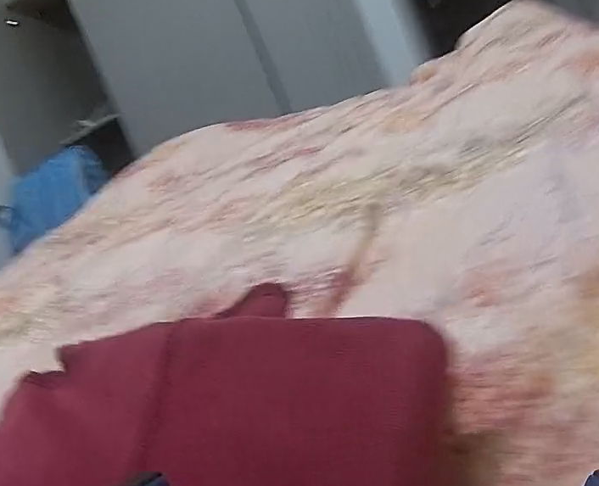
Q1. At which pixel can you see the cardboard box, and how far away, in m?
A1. This photo doesn't show any cardboard box.

